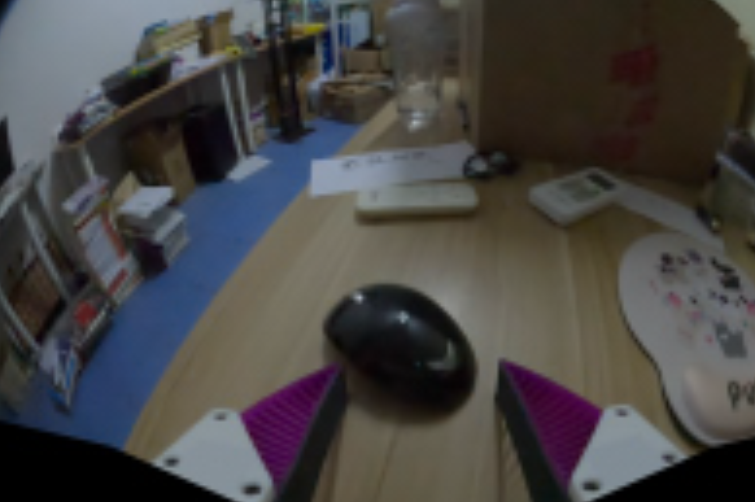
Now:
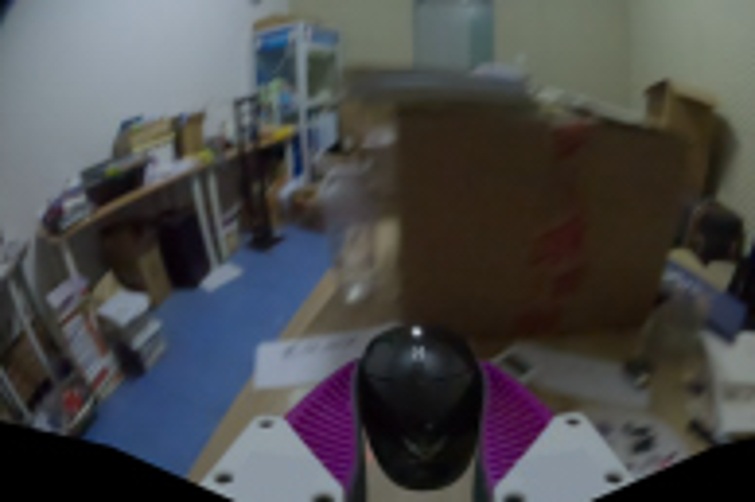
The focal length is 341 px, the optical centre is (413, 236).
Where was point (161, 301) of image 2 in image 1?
[184, 197]
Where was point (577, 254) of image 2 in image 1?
[652, 84]
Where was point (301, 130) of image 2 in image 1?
[332, 26]
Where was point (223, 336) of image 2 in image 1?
[251, 222]
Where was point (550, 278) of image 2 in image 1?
[628, 102]
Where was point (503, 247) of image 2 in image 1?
[587, 58]
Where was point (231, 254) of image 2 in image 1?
[258, 147]
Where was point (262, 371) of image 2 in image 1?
[317, 182]
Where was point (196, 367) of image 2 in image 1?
[221, 255]
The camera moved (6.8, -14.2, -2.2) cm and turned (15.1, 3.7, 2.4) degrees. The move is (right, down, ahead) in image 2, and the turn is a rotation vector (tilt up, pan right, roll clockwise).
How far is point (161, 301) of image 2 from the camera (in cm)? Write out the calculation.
In image 1: (184, 197)
Lens distortion: too large to triangulate
Depth ≈ 170.6 cm
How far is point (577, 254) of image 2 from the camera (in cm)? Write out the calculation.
In image 1: (652, 84)
Lens distortion: too large to triangulate
Depth ≈ 41.3 cm
